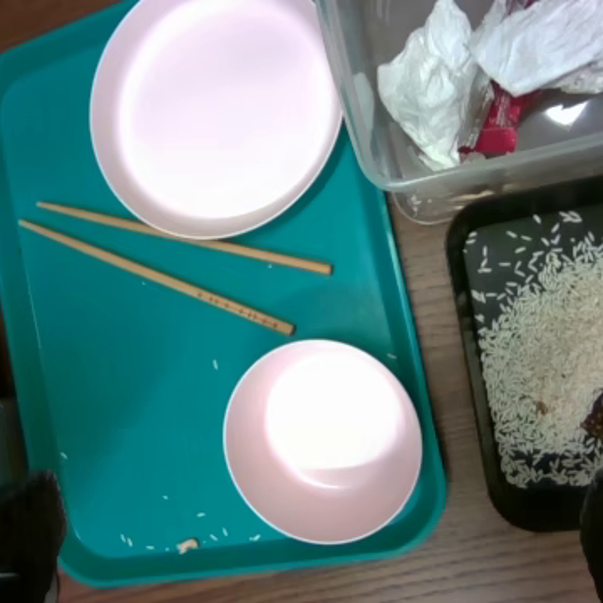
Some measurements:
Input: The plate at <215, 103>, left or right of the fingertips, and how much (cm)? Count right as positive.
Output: -7.6
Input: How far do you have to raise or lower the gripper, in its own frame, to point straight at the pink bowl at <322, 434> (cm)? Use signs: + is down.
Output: 15.6
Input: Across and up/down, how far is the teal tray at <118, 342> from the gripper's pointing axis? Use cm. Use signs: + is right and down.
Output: -15.2, 12.6
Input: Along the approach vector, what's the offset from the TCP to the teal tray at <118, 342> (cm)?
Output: 28.1
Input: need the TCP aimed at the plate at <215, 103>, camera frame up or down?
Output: up
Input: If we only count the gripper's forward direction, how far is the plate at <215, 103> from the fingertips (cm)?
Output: 33.1
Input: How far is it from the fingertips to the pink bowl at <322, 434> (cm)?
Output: 26.5
